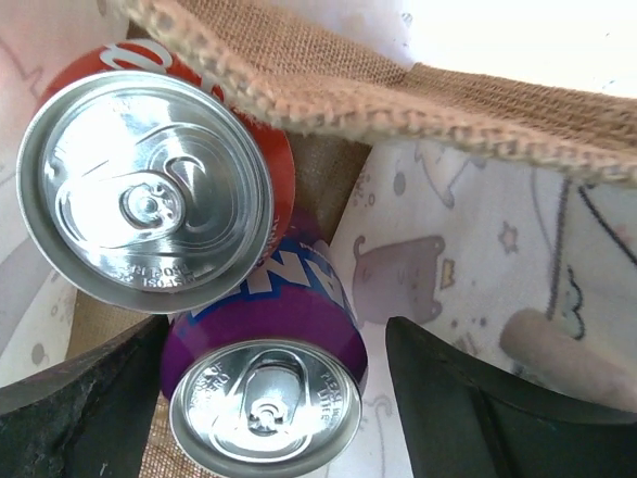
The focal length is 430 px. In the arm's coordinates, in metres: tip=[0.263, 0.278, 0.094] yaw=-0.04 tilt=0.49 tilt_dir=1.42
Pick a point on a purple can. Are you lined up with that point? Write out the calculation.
Purple can: pixel (264, 366)
Spot straight below the gripper: (279, 322)
Gap right in the picture ~ -0.005 m
Gap up in the picture ~ 0.009 m (measured parallel to the ground, though from here the point appears below the landing spot)
Picture right, in the arm's axes = (cos(yaw), sin(yaw)) = (cos(-0.04), sin(-0.04)) = (0.999, -0.040)
Picture up, in the arm's axes = (-sin(yaw), cos(yaw)) = (0.040, 0.999)
Move = gap right * picture right + gap up * picture up = -0.005 * (0.999, -0.040) + 0.009 * (0.040, 0.999) = (-0.005, 0.009) m
Target = tip + move = (0.263, 0.278) + (-0.005, 0.009) = (0.258, 0.287) m
Distance to move = sqrt((-0.005)**2 + 0.009**2) = 0.010 m
Lined up (within 0.02 m)? 0.010 < 0.02, so yes
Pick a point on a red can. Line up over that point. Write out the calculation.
Red can: pixel (139, 53)
Spot straight below the gripper: (279, 322)
Gap right in the picture ~ -0.030 m
Gap up in the picture ~ 0.081 m
Picture right, in the arm's axes = (cos(yaw), sin(yaw)) = (cos(-0.04), sin(-0.04)) = (0.999, -0.040)
Picture up, in the arm's axes = (-sin(yaw), cos(yaw)) = (0.040, 0.999)
Move = gap right * picture right + gap up * picture up = -0.030 * (0.999, -0.040) + 0.081 * (0.040, 0.999) = (-0.027, 0.082) m
Target = tip + move = (0.263, 0.278) + (-0.027, 0.082) = (0.236, 0.360) m
Distance to move = sqrt((-0.027)**2 + 0.082**2) = 0.086 m
Lined up already (within 0.02 m)? 0.086 >= 0.02, so no
